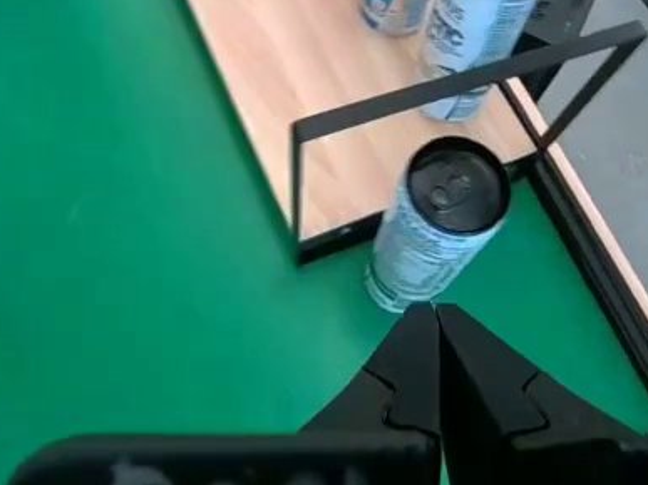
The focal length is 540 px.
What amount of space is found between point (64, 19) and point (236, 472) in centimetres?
52.2

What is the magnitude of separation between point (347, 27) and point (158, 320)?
26.3 cm

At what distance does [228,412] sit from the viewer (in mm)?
369

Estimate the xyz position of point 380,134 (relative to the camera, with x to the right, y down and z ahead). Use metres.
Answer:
(0.043, -0.079, 0.396)

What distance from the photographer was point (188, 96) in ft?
1.483

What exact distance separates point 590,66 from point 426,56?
147.2cm

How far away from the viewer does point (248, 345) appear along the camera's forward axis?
1.262ft

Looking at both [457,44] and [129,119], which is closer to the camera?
[457,44]

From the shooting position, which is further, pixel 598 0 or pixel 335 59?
pixel 598 0

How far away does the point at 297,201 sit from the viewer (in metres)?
0.302

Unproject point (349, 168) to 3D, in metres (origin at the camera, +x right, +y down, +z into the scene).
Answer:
(0.019, -0.053, 0.384)

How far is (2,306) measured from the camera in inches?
15.13

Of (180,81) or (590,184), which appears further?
(590,184)

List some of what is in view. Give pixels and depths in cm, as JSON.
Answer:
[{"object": "grey can", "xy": [437, 223], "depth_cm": 25.2}]

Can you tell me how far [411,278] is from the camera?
1.039ft

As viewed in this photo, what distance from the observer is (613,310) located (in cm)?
39.5

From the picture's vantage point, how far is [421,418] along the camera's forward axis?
62 millimetres

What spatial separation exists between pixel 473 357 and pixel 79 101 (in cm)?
44.1
